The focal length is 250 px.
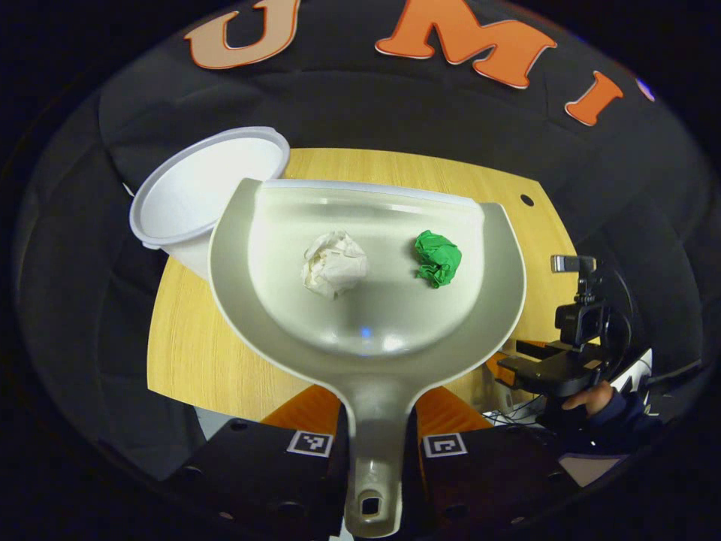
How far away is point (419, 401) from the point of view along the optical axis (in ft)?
0.320

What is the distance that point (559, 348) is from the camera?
21.7cm

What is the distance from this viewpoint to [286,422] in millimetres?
78

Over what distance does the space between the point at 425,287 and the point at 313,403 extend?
114 mm

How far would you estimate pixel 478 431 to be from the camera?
6.2cm

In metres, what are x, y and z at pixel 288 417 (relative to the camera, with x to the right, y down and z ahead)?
(-0.033, 0.072, 0.083)

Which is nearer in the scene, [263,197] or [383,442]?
[383,442]

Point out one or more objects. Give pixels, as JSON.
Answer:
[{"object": "white bin", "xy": [194, 195]}, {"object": "stiff grey plastic dustpan", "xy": [374, 330]}]

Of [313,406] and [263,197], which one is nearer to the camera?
[313,406]

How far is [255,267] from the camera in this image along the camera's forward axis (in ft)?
0.520

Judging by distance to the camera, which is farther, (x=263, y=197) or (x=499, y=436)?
(x=263, y=197)

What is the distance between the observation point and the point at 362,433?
80 millimetres

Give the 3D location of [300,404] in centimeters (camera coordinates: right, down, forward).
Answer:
(-2.9, 7.1, 9.4)

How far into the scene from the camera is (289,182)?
0.533 feet

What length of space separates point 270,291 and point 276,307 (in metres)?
0.013

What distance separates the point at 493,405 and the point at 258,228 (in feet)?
1.395

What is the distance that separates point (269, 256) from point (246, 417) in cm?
31.1

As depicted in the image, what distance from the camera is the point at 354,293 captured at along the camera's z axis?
0.535 ft
